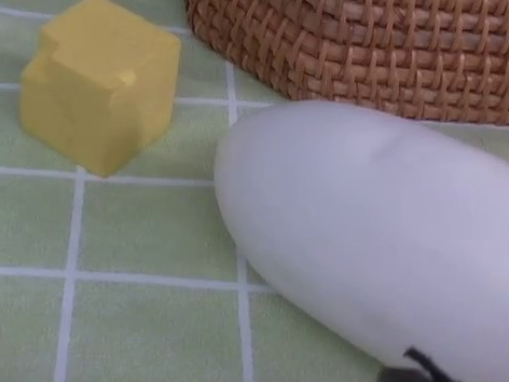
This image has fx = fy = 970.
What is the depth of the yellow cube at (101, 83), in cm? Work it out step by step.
Real size ≈ 4.6 cm
Endpoints: (63, 155), (137, 16)
Apparent size = √((137 − 63)² + (155 − 16)²) = 157 px
Distance from the camera = focal length × real size / apparent size = 970 × 4.6 / 157 = 28.4 cm
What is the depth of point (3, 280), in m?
0.26
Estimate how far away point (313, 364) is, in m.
0.25
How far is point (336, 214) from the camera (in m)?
0.23
